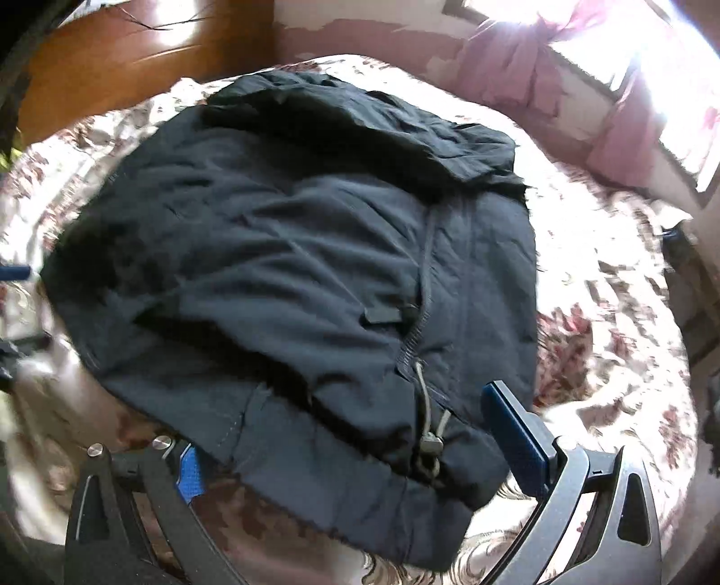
depth at the point at (384, 214): 217mm.
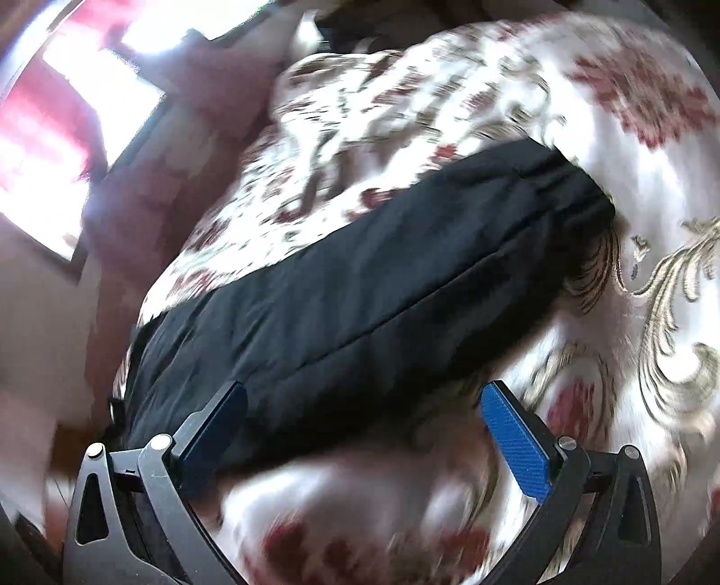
depth at the point at (134, 307): 1001mm.
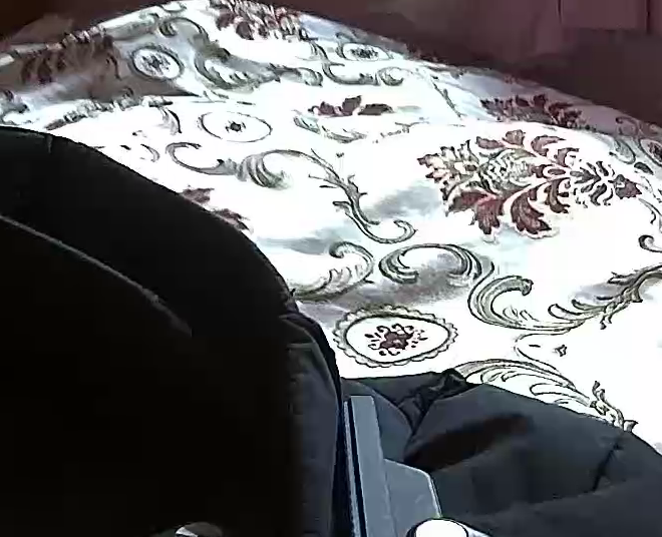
depth at the point at (355, 249): 528mm.
